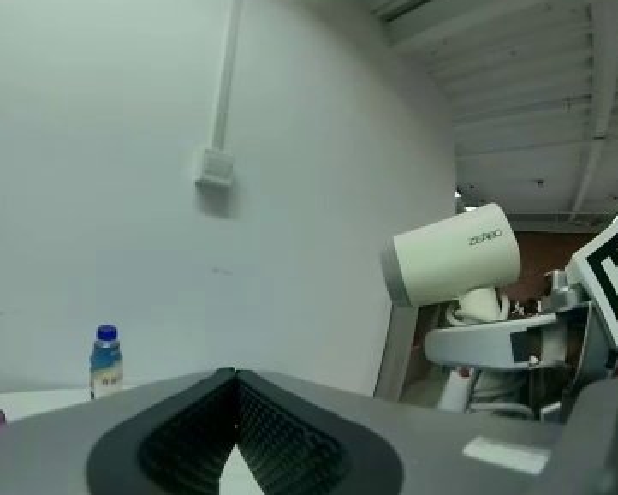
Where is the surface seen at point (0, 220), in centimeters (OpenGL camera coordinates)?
(-63.0, 6.1, -29.3)

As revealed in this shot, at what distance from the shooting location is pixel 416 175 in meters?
1.57

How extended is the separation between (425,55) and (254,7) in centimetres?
166.4

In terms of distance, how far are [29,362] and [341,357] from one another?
109.5 centimetres

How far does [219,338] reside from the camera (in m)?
0.69

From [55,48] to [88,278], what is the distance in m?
0.59

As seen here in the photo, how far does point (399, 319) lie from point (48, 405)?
1422mm

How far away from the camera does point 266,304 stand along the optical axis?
2.619 ft

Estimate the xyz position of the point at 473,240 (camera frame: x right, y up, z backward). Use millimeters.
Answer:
(136, 5, -210)

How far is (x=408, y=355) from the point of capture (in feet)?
4.14

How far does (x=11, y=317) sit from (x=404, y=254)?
731 mm

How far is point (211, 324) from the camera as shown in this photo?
66.7 cm

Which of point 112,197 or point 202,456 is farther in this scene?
point 112,197

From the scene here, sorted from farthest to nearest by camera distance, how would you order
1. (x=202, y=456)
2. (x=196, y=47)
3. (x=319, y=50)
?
(x=319, y=50) → (x=196, y=47) → (x=202, y=456)

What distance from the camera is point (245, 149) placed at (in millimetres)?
724

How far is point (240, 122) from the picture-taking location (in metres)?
0.71

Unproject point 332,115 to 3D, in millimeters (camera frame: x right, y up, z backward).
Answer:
(115, 527, -1005)

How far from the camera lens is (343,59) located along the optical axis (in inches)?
42.28

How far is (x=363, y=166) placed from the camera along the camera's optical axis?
115.1 centimetres

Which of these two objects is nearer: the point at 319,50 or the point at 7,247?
the point at 7,247

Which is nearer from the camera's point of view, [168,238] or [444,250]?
[444,250]

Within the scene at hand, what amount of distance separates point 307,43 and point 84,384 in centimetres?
138.4

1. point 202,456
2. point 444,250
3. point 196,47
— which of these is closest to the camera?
point 202,456
